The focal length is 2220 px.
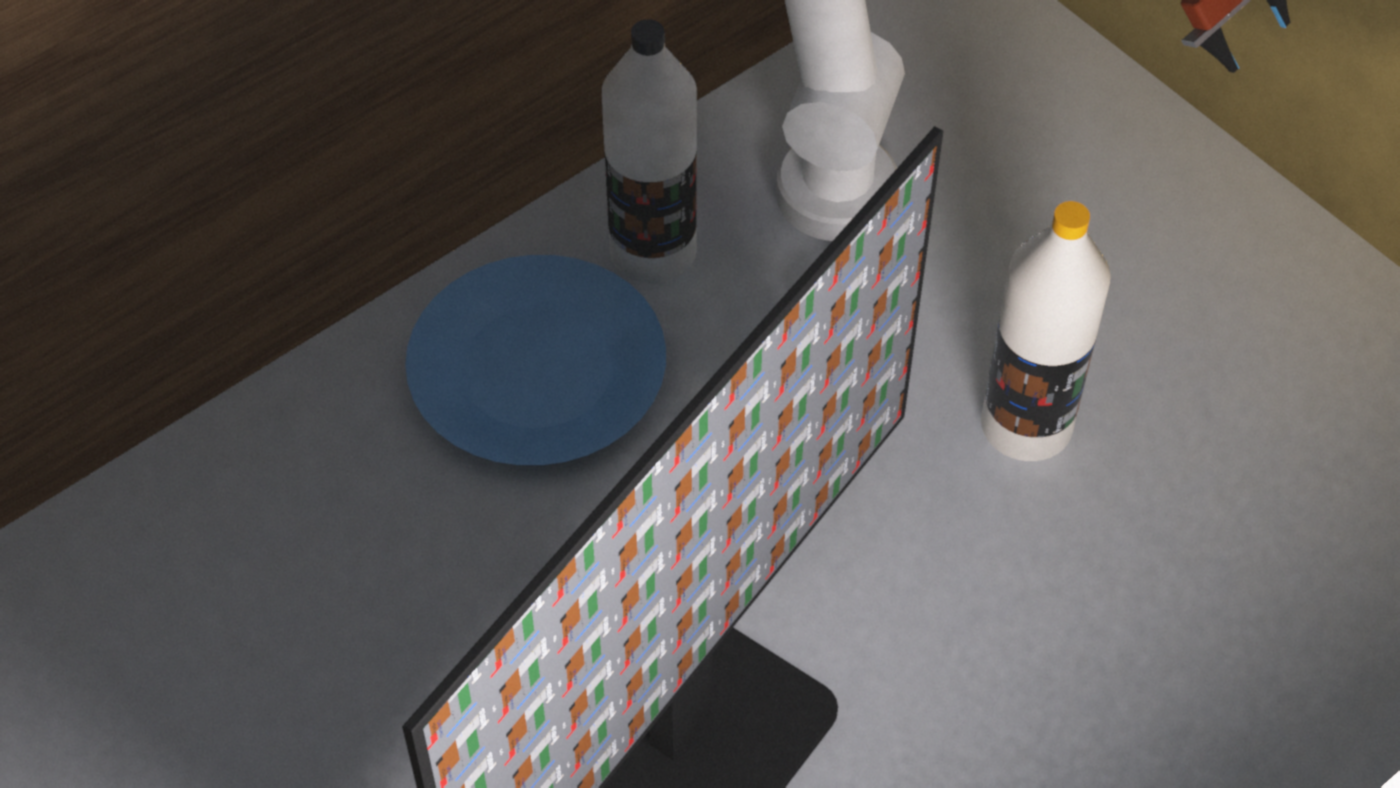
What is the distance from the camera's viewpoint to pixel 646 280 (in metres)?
2.218

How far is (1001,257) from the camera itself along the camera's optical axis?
2240mm

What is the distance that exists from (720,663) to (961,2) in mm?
868

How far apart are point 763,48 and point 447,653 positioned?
3.443 ft

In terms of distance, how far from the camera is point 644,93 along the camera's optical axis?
201.6 cm

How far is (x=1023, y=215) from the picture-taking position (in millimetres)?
2272

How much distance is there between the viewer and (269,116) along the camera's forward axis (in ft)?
7.274

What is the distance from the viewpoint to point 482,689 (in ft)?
4.655

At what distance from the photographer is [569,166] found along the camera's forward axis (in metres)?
2.628

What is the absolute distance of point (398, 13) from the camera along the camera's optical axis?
2.245 metres

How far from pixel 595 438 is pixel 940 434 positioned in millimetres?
329

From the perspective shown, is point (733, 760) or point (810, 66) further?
point (810, 66)

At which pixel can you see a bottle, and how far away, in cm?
(1045, 338), 194.2 cm

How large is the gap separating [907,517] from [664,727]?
0.338 m

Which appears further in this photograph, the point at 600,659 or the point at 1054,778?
the point at 1054,778

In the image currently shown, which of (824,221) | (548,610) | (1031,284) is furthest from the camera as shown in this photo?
(824,221)

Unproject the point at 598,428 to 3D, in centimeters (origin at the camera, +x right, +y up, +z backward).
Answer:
(-9.6, -3.3, -210.4)

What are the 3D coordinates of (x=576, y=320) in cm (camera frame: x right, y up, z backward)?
(-12.2, 7.2, -218.9)
